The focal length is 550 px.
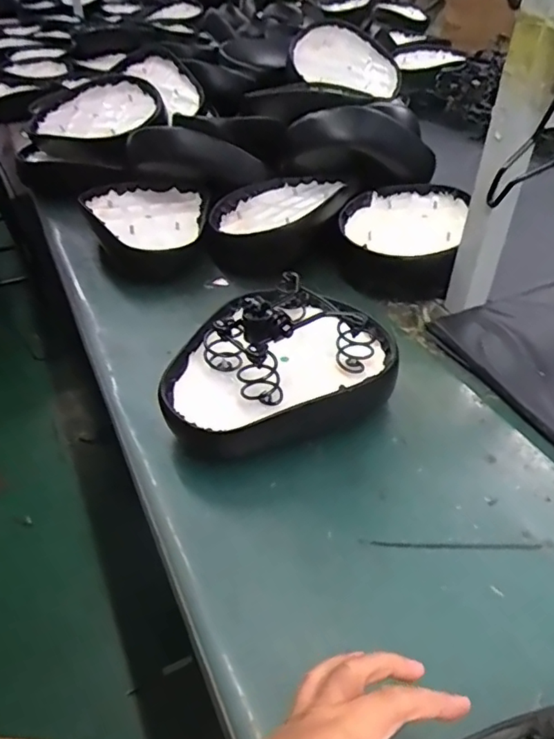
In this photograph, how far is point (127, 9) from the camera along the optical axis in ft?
6.363

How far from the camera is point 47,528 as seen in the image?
1.413 m

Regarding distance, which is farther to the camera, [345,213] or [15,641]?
[15,641]

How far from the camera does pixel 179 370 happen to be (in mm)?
610

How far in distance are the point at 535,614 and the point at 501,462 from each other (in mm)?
174

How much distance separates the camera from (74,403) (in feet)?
5.352

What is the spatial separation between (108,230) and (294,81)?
61.8cm

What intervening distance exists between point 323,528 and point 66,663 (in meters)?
1.089

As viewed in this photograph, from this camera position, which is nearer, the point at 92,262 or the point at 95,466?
the point at 92,262

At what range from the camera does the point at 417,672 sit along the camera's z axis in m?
0.353

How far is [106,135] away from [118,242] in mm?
382

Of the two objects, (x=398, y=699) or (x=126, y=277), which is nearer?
(x=398, y=699)

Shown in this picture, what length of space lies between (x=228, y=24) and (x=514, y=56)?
140.1cm

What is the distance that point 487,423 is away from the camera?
645 millimetres

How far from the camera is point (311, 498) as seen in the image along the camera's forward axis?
551 mm

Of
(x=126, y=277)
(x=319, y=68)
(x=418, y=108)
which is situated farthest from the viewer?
(x=418, y=108)

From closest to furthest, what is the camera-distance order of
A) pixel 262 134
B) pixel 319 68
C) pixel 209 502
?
pixel 209 502 → pixel 262 134 → pixel 319 68

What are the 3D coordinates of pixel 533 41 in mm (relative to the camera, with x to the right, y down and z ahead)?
(265, -339, 565)

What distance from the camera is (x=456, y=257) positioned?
754 mm

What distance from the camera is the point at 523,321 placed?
2.467ft

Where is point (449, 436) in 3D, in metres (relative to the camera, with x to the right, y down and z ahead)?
(0.197, 0.077, 0.627)

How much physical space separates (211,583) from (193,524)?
0.060m

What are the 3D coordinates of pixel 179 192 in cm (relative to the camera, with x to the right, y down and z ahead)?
(-17.7, -32.3, 99.9)
